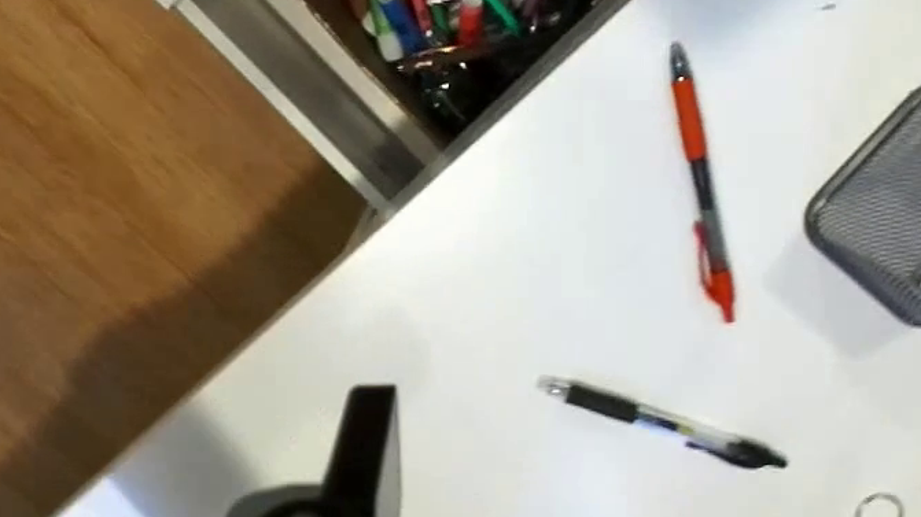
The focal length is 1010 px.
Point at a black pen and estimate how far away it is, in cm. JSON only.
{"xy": [739, 450], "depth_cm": 54.3}
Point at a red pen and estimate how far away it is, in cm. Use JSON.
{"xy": [714, 258], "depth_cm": 50.7}
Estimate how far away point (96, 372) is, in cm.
132.3
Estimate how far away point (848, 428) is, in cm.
54.2
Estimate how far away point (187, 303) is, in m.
1.29
